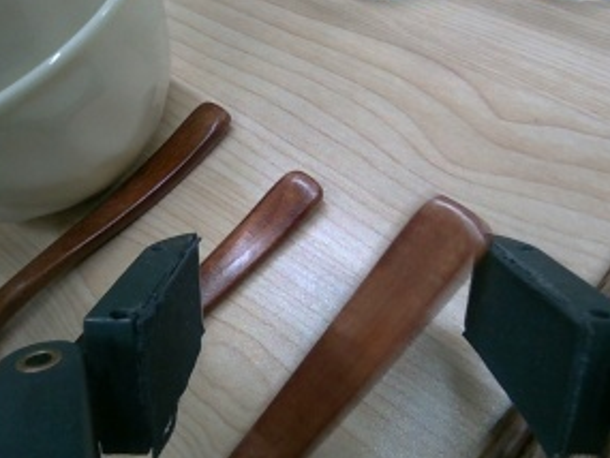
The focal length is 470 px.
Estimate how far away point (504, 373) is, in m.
0.087
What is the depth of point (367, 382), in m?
0.118
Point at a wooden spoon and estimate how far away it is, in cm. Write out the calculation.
Location: (377, 319)
Edge pixels: (322, 338), (374, 378)
Span in pixels = sqrt((374 - 322)**2 + (378 - 338)**2) = 66 px
Real span ~ 1.7 cm
Depth = focal length * real span / span in pixels = 470 * 1.7 / 66 = 12.1 cm
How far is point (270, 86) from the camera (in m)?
0.182
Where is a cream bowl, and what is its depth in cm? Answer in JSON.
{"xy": [16, 159], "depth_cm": 11.8}
